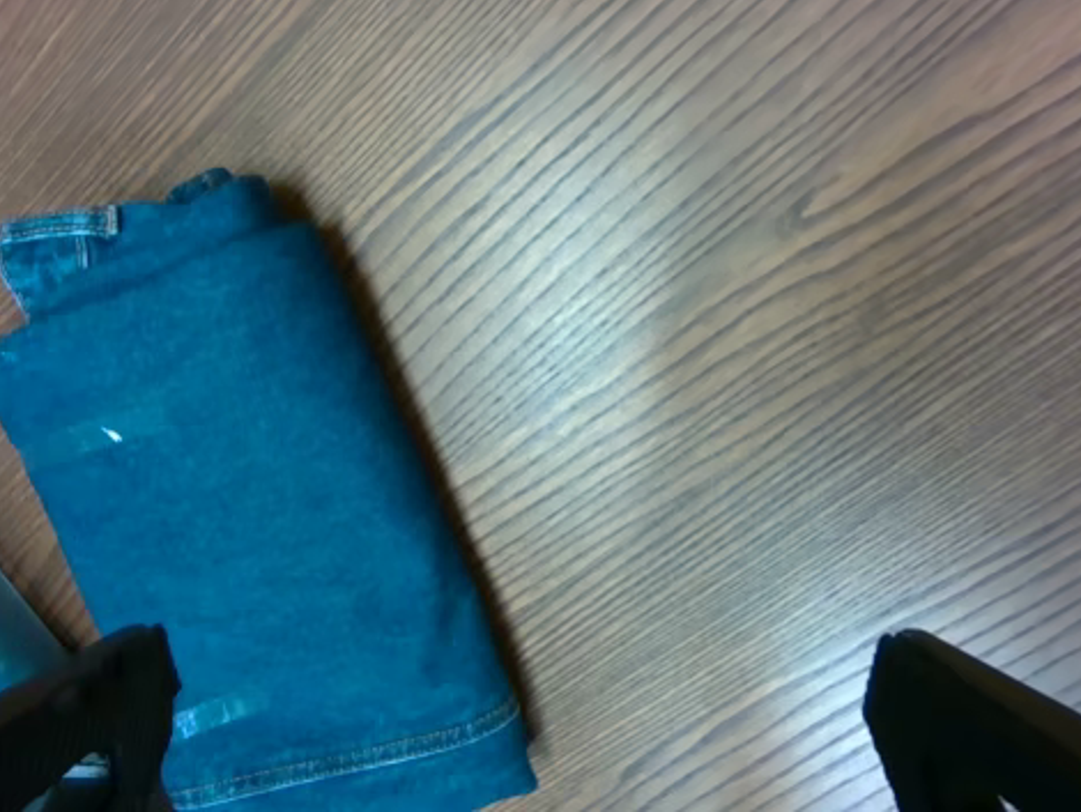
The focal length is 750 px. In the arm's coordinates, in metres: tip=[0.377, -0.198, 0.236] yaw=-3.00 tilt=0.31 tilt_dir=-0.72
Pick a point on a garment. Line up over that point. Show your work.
Garment: at (182, 385)
Spot straight below the gripper: (635, 369)
Offset right in the image ≈ -0.182 m
Offset up in the image ≈ -0.004 m
Image right, in the arm's axes = (cos(yaw), sin(yaw)) = (cos(-3.00), sin(-3.00)) = (-0.990, -0.141)
Image up, in the arm's axes = (-sin(yaw), cos(yaw)) = (0.141, -0.990)
Move = offset right × image right + offset up × image up = -0.182 × (-0.990, -0.141) + (-0.004) × (0.141, -0.990) = (0.180, 0.030) m
New position = tip + move = (0.377, -0.198) + (0.180, 0.030) = (0.557, -0.168) m
Distance to move = √(0.180² + 0.030²) = 0.182 m
Lined up before moving (within 0.02 m)? 0.182 ≥ 0.02, so no
